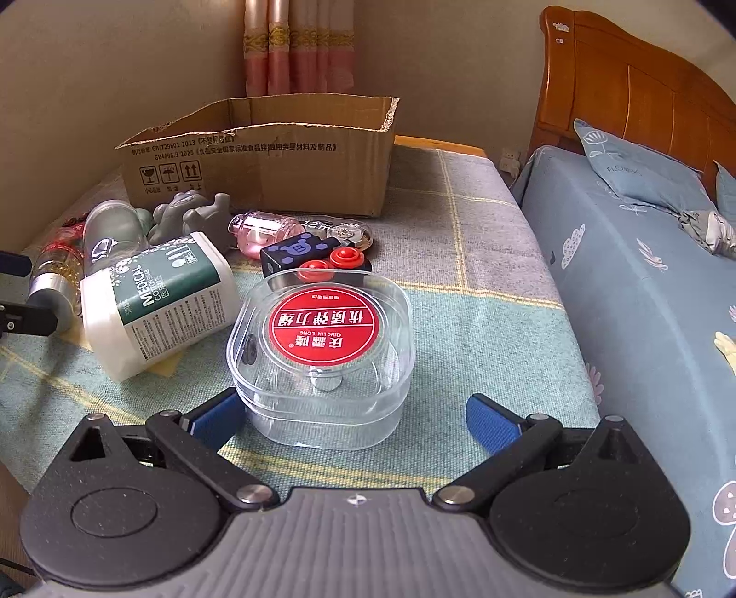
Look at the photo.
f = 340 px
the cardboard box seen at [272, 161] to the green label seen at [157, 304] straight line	15.4 centimetres.
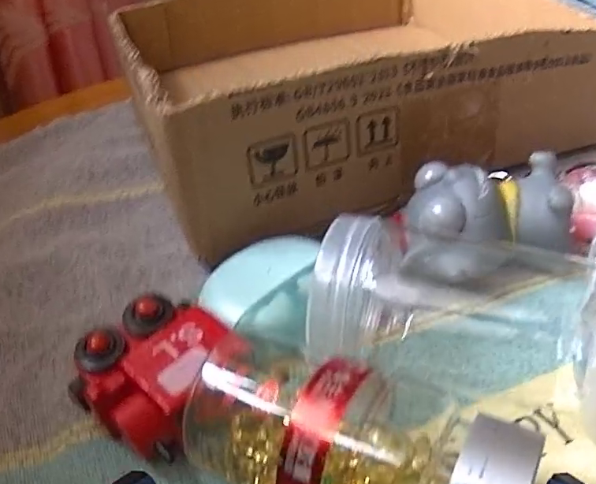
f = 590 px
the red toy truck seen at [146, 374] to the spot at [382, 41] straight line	36.6 centimetres.
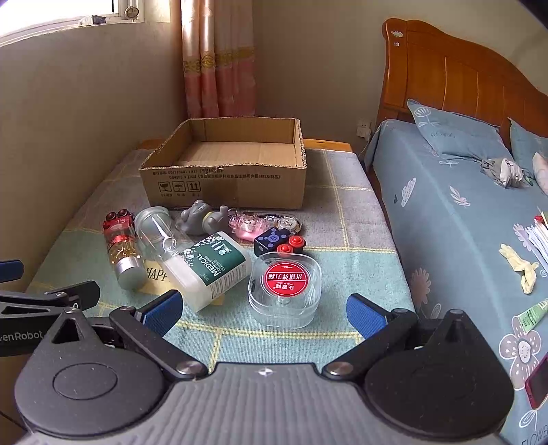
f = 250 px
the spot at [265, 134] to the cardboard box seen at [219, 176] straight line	25.2 centimetres.
